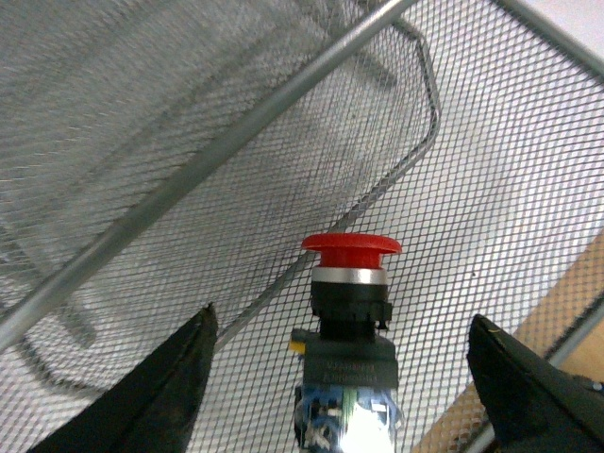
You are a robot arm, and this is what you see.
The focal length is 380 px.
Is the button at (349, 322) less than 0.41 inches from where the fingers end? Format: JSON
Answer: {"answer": false}
